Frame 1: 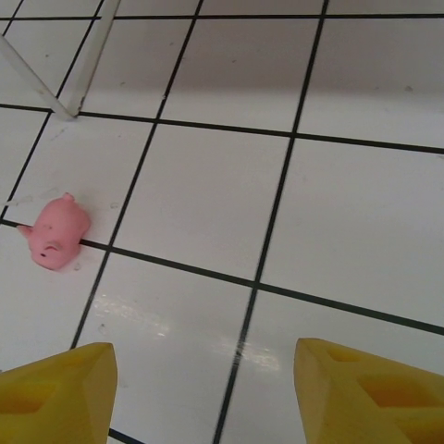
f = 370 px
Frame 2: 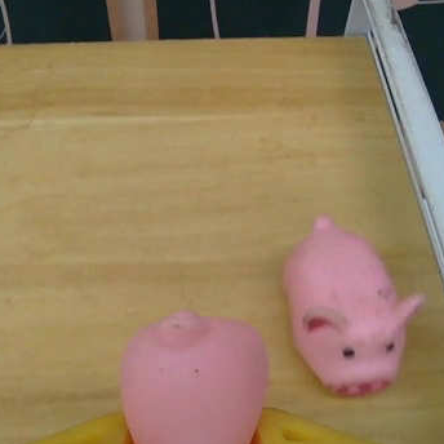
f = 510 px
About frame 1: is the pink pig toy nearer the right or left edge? left
